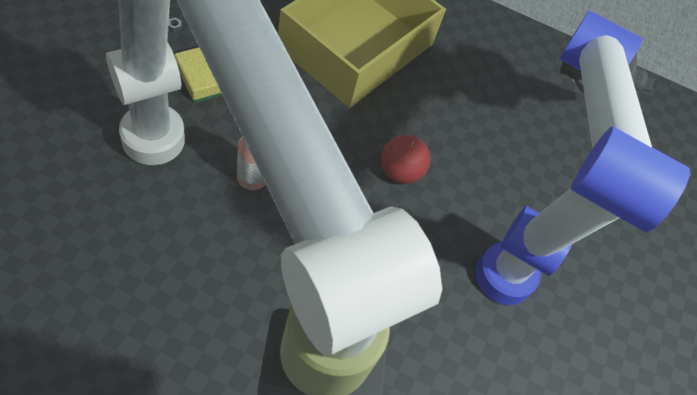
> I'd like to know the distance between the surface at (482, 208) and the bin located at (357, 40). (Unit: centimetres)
approximately 33.6 centimetres
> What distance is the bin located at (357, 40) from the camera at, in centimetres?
approximately 104.3 centimetres
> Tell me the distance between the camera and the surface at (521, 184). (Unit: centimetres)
approximately 95.7 centimetres
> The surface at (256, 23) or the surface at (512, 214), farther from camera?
the surface at (512, 214)
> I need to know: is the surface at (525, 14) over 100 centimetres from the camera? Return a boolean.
true
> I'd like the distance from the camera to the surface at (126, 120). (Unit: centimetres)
approximately 85.8 centimetres
